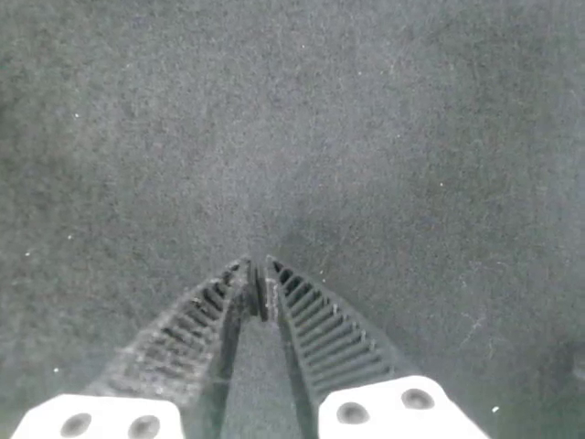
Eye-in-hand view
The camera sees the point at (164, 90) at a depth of 14.8 cm.
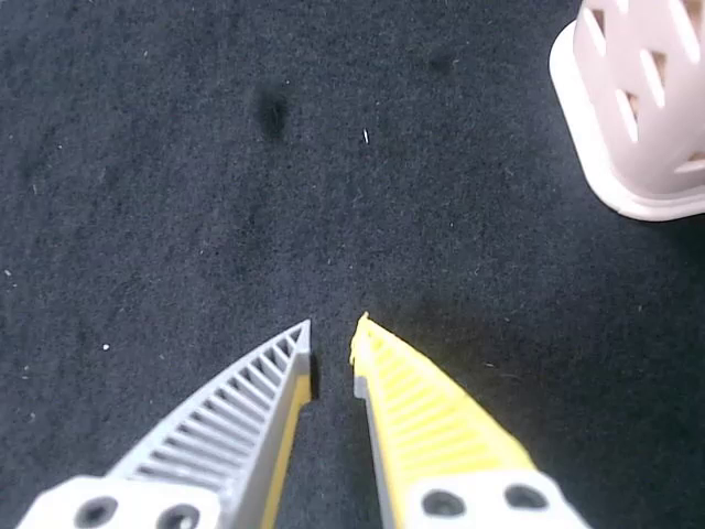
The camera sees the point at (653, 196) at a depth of 13.8 cm.
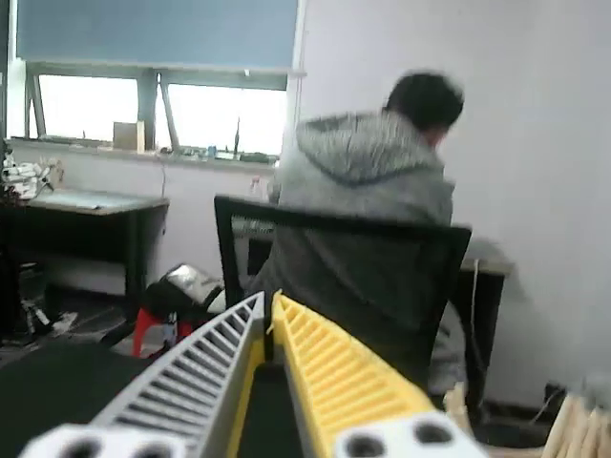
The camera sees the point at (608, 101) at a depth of 145.6 cm.
